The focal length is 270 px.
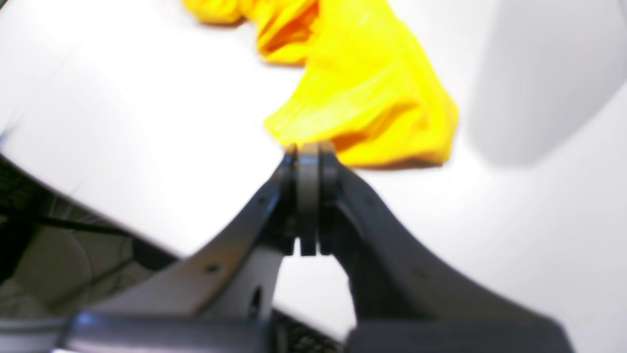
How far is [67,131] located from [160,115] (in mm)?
94

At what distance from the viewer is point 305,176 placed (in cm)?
9.2

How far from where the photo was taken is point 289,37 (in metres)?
0.275

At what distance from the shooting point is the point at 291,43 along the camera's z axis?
0.278 meters

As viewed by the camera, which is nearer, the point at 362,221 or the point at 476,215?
the point at 362,221

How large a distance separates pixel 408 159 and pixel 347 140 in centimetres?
5.6

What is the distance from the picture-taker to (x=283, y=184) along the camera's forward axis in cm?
9.2

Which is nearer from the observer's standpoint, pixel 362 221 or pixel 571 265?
pixel 362 221

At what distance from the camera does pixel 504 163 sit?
0.230 metres

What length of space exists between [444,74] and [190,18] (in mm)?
277

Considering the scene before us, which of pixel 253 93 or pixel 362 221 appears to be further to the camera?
pixel 253 93

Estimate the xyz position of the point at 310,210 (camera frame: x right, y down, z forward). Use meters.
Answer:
(-0.001, 0.012, 0.093)

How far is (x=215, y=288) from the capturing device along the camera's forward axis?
0.172ft

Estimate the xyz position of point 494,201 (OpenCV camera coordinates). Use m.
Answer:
(0.150, 0.020, 0.222)

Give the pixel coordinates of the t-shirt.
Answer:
(362,92)

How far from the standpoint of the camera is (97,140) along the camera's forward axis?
0.843ft

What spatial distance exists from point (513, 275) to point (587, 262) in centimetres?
6.0

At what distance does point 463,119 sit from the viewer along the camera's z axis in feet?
0.801
